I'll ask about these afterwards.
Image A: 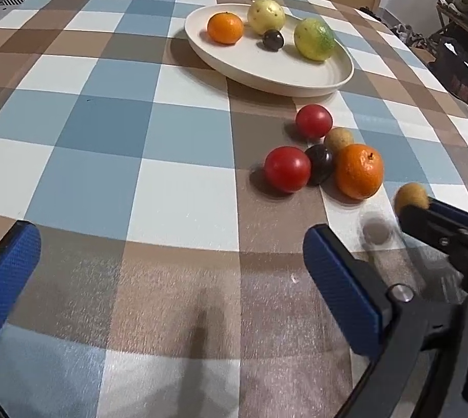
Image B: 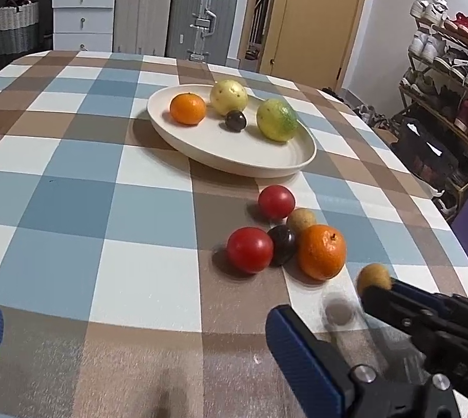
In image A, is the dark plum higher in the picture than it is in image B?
yes
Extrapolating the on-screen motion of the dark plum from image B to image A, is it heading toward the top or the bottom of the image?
the top
